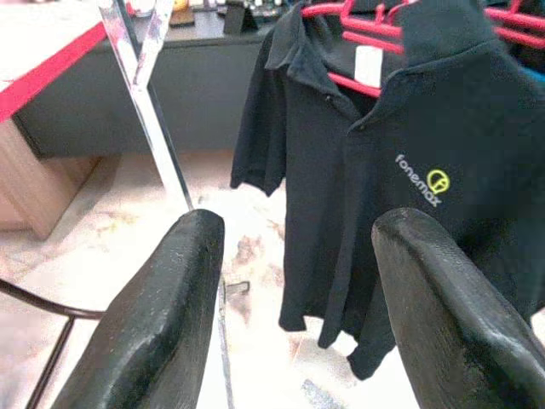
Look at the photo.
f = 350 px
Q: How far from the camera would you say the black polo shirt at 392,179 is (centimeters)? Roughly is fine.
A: 36
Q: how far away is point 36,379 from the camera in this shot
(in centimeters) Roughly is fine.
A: 75
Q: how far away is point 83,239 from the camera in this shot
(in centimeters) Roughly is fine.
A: 107
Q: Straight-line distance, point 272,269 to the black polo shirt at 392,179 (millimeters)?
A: 641
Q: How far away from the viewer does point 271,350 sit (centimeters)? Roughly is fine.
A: 80
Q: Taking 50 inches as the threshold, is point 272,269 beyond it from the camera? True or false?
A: false
